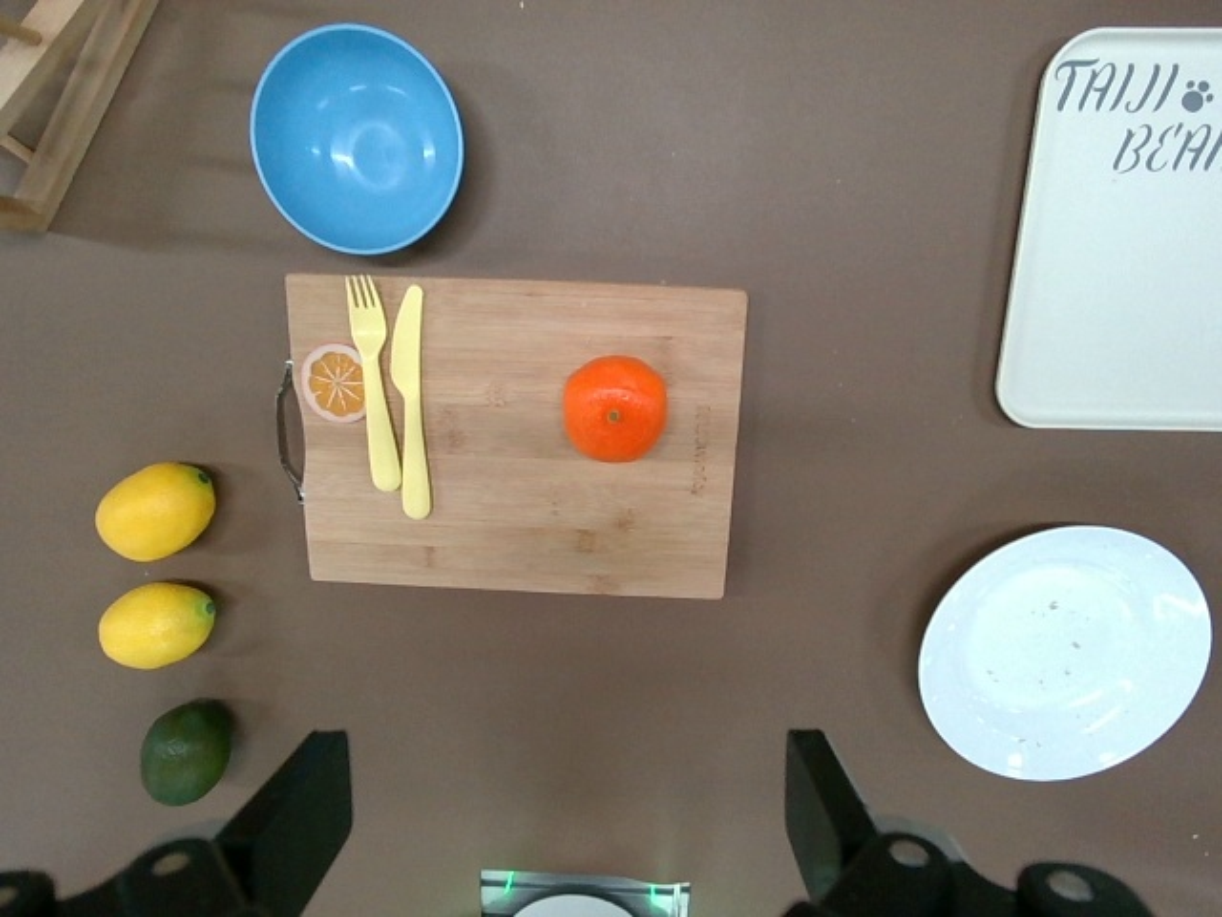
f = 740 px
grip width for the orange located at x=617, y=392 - 67 mm.
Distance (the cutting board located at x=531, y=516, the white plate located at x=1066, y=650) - 447 mm.
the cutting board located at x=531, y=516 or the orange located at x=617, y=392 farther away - The cutting board.
